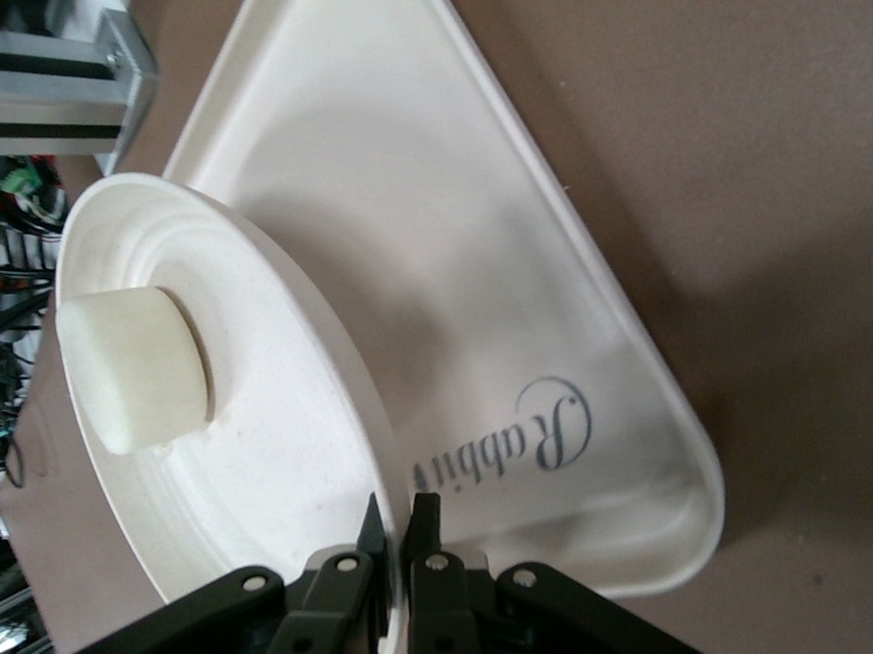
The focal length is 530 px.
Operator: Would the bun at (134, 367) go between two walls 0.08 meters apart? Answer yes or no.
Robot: yes
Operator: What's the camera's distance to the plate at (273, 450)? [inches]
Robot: approx. 8.4 inches
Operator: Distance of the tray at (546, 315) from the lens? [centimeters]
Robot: approx. 15.6 centimeters
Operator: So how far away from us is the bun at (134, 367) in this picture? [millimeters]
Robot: approx. 206 millimeters
